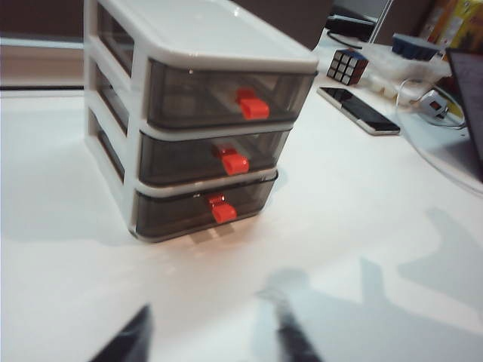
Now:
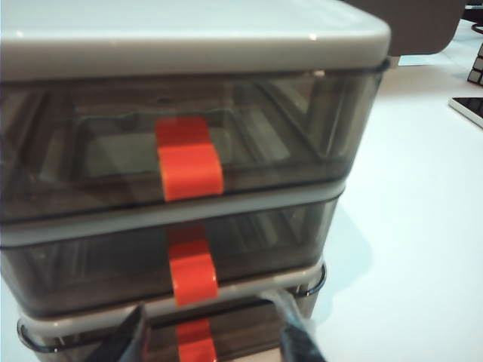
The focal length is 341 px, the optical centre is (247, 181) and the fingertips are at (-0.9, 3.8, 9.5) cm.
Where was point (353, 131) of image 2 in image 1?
[298, 100]
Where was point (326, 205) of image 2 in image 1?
[283, 134]
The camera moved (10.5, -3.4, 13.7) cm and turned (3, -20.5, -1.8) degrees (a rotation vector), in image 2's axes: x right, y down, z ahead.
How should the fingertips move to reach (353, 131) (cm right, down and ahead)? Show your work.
Same point in image 1: (298, 100)
Lens distortion: small
Corrected for the turn = (298, 100) rotated by (-3, 20.5, 1.8) degrees = (437, 113)
Parallax in x = 437 - 353 = 84 px
Pixels from centre = 437 - 247 = 190 px
Depth = (focal length * move right - pixels from centre * move ahead) / parallax = (341 * 10.5 - 190 * 13.7) / 84 = (3580.5 - 2603) / 84 = 977.5 / 84 = 11.6 cm
Right of the camera = (x - centre x) * depth / focal length = (353 - 247) * 11.6 / 341 = 3.6 cm
Down from the camera = (y - centre y) * depth / focal length = (131 - 181) * 11.6 / 341 = -1.7 cm
Offset = (right, down, depth) - fingertips = (3.6, -1.7, 11.6) - (-0.9, 3.8, 9.5) = (4.5, -5.5, 2.1) cm
Is that point where the fingertips would close? no
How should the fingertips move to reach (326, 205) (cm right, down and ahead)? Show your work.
Same point in image 1: (283, 134)
Lens distortion: small
Corrected for the turn = (283, 134) rotated by (-3, 20.5, 1.8) degrees = (418, 151)
Parallax in x = 418 - 326 = 92 px
Pixels from centre = 418 - 247 = 171 px
Depth = (focal length * move right - pixels from centre * move ahead) / parallax = (341 * 10.5 - 171 * 13.7) / 92 = (3580.5 - 2342.7) / 92 = 1237.8 / 92 = 13.5 cm
Right of the camera = (x - centre x) * depth / focal length = (326 - 247) * 13.5 / 341 = 3.1 cm
Down from the camera = (y - centre y) * depth / focal length = (205 - 181) * 13.5 / 341 = 1.0 cm
Offset = (right, down, depth) - fingertips = (3.1, 1.0, 13.5) - (-0.9, 3.8, 9.5) = (4.0, -2.8, 4.0) cm
Is that point where the fingertips would close? no
